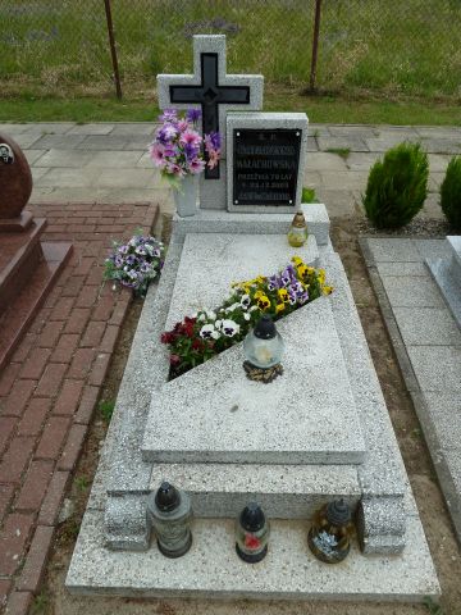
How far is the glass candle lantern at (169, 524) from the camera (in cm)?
133.2
